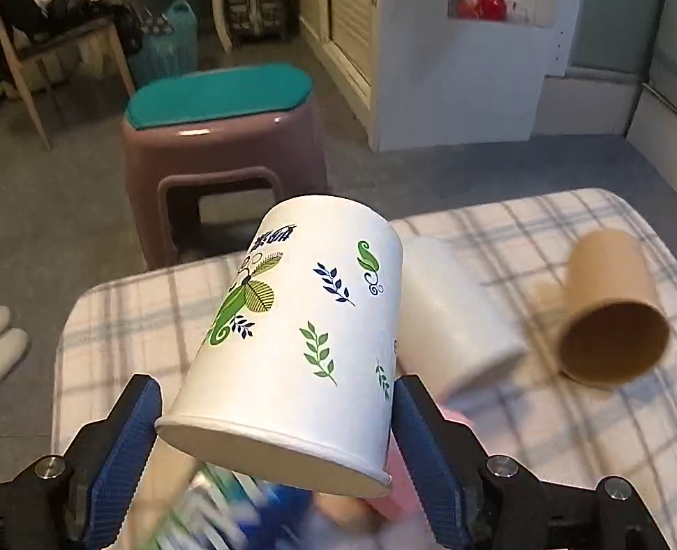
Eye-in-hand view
depth order the spot at pixel 534,352 vs the spot at pixel 382,296 - farther: The spot at pixel 534,352
camera range to the blue-labelled bottle at 199,548: 15 centimeters
sensor-to-spot at pixel 616,458 distance: 24 centimeters
the spot at pixel 442,171 z-depth: 128 centimeters
closer to camera (the spot at pixel 271,5 vs the spot at pixel 502,276): The spot at pixel 502,276
distance the blue-labelled bottle at 199,548 to the spot at pixel 534,352: 26 centimeters
distance between the spot at pixel 271,5 and the spot at pixel 442,171: 134 centimeters
lens-to-spot at pixel 35,347 distance: 83 centimeters
